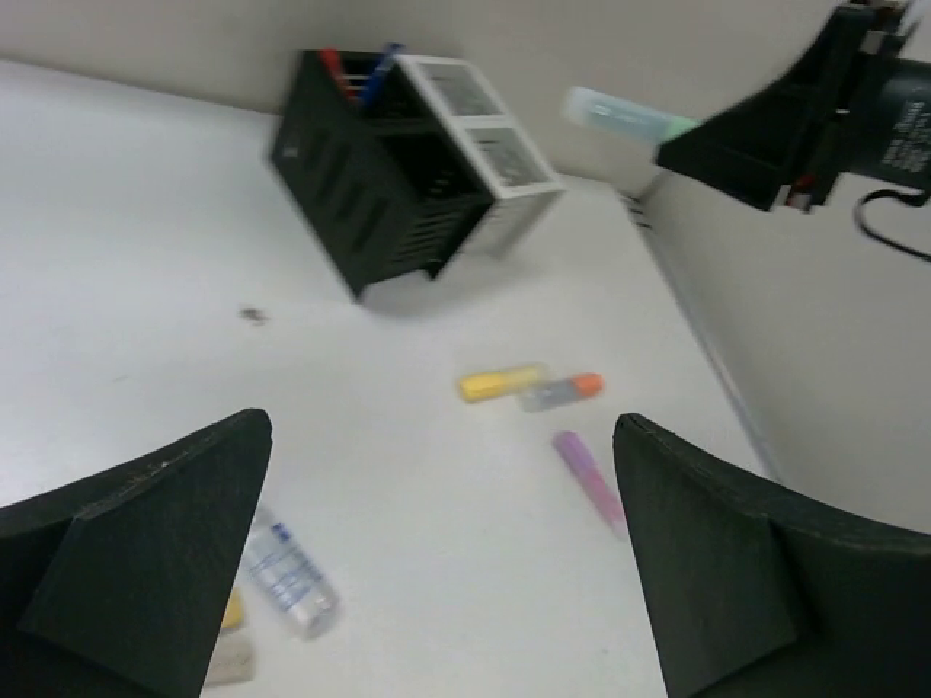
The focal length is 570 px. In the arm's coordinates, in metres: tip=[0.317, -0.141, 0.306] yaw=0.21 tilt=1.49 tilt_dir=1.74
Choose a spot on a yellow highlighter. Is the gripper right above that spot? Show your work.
Yellow highlighter: at (480, 386)
Where the gripper would land: (228, 610)
Offset right in the picture: about 0.182 m
Offset up in the picture: about 0.217 m
Picture right, in the arm's axes = (cos(yaw), sin(yaw)) = (cos(0.21), sin(0.21)) = (0.978, 0.208)
Picture up, in the arm's axes = (-sin(yaw), cos(yaw)) = (-0.208, 0.978)
Move = offset right * picture right + offset up * picture up = 0.182 * (0.978, 0.208) + 0.217 * (-0.208, 0.978) = (0.133, 0.250) m
Target = tip + move = (0.317, -0.141) + (0.133, 0.250) = (0.450, 0.109) m
Length of the move = sqrt(0.133^2 + 0.250^2) = 0.283 m
Lined up (within 0.02 m)? 0.283 >= 0.02, so no
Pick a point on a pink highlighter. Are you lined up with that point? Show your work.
Pink highlighter: at (568, 442)
Where the gripper would land: (228, 610)
Offset right in the picture: about 0.287 m
Offset up in the picture: about 0.183 m
Picture right, in the arm's axes = (cos(yaw), sin(yaw)) = (cos(0.21), sin(0.21)) = (0.978, 0.208)
Picture up, in the arm's axes = (-sin(yaw), cos(yaw)) = (-0.208, 0.978)
Move = offset right * picture right + offset up * picture up = 0.287 * (0.978, 0.208) + 0.183 * (-0.208, 0.978) = (0.243, 0.239) m
Target = tip + move = (0.317, -0.141) + (0.243, 0.239) = (0.560, 0.098) m
Length of the move = sqrt(0.243^2 + 0.239^2) = 0.341 m
Lined up (within 0.02 m)? 0.341 >= 0.02, so no
